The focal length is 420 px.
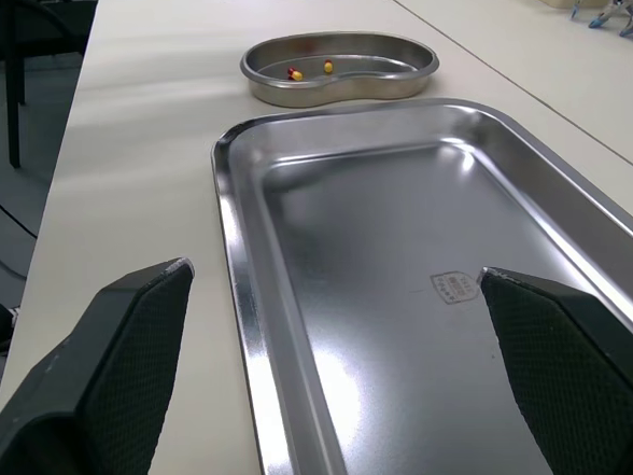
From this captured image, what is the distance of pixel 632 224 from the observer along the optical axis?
224 millimetres

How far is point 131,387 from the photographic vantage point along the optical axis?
0.07 meters

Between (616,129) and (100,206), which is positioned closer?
(100,206)

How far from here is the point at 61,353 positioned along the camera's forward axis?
0.193ft

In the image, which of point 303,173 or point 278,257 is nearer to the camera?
point 278,257

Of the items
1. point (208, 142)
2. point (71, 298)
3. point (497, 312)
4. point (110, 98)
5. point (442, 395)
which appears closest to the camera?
point (497, 312)

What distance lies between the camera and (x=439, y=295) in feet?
0.70

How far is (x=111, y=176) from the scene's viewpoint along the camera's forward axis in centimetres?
27.7

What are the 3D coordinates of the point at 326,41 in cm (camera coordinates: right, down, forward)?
(0.9, -19.6, 42.4)

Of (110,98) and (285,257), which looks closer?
(285,257)

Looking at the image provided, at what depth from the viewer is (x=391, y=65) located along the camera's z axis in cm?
41.1

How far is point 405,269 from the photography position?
22.4 cm

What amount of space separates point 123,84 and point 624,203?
0.41 m

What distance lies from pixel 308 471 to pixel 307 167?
0.19 meters

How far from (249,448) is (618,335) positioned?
0.420 feet

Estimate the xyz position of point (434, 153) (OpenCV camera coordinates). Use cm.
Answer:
(8.5, -6.1, 30.8)

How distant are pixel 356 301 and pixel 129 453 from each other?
152 millimetres

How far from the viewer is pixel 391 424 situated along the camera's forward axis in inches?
6.41

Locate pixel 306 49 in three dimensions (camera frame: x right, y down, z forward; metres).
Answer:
(-0.011, -0.188, 0.420)

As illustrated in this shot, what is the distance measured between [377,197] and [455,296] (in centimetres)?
8.5

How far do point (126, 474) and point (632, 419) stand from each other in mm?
75

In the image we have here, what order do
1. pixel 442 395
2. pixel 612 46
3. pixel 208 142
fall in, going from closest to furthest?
pixel 442 395 → pixel 208 142 → pixel 612 46

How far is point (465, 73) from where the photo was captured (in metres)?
0.41
